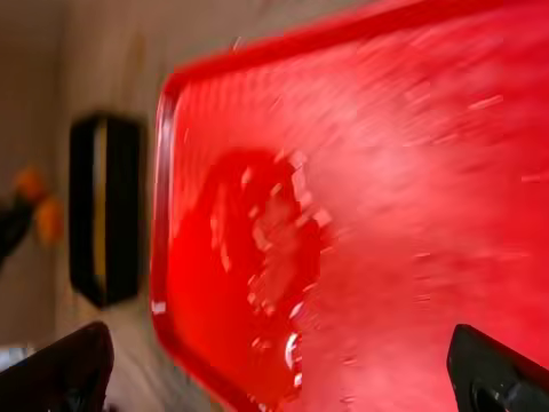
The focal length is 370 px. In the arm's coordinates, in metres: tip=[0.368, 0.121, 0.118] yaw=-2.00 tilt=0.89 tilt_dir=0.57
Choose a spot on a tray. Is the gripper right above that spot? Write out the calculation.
Tray: pixel (467, 172)
Spot straight below the gripper: (465, 276)
Offset right in the picture ≈ 0.000 m
Offset up in the picture ≈ 0.052 m
Picture right, in the arm's axes = (cos(yaw), sin(yaw)) = (cos(-2.00), sin(-2.00)) = (-0.416, -0.909)
Picture up, in the arm's axes = (-sin(yaw), cos(yaw)) = (0.909, -0.416)
Move = offset right × picture right + offset up × picture up = 0.000 × (-0.416, -0.909) + 0.052 × (0.909, -0.416) = (0.047, -0.022) m
Target = tip + move = (0.368, 0.121) + (0.047, -0.022) = (0.415, 0.099) m
Length of the move = √(0.047² + (-0.022)²) = 0.052 m
Lined up (within 0.02 m)? 0.052 ≥ 0.02, so no
